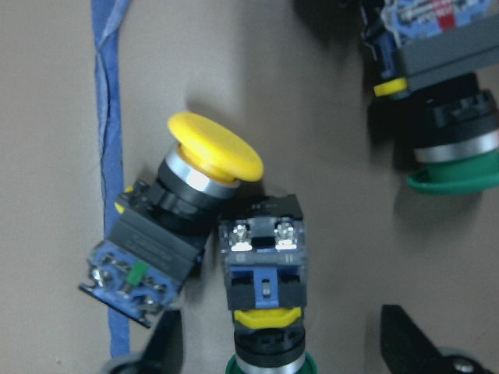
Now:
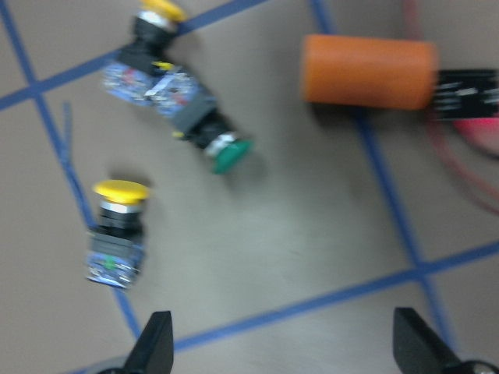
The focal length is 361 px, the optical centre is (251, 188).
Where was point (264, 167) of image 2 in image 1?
[472, 203]
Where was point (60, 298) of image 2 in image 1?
[5, 270]
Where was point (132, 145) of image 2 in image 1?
[254, 56]
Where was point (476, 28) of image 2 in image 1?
out of view
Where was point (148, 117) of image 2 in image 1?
[312, 13]
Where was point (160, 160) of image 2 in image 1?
[294, 108]
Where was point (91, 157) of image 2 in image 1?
[161, 42]
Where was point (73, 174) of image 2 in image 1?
[110, 62]
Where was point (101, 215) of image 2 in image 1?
[158, 180]
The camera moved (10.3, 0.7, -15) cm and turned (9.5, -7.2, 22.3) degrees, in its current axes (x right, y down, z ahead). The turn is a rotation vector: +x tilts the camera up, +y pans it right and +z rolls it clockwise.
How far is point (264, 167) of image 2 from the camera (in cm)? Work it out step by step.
Same point in image 1: (472, 203)
Lens distortion: small
With the camera's turn undone = (472, 203) rotated by (-9.5, 7.2, -22.3) degrees = (539, 163)
Shift in x = 539 − 264 = 275 px
Pixels from centre = 539 − 251 = 288 px
Depth = (focal length × move right − pixels from centre × move ahead) / shift = (361 × 10.3 − 288 × (-15)) / 275 = (3718.3 − (-4320)) / 275 = 8038.3 / 275 = 29.2 cm
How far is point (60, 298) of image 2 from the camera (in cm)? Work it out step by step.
Same point in image 1: (5, 270)
Lens distortion: small
With the camera's turn undone = (5, 270) rotated by (-9.5, 7.2, -22.3) degrees = (110, 408)
Shift in y = 408 − 298 = 110 px
Pixels from centre = 408 − 188 = 220 px
Depth = (focal length × move down − pixels from centre × move ahead) / shift = (361 × 0.7 − 220 × (-15)) / 110 = (252.7 − (-3300)) / 110 = 3552.7 / 110 = 32.3 cm
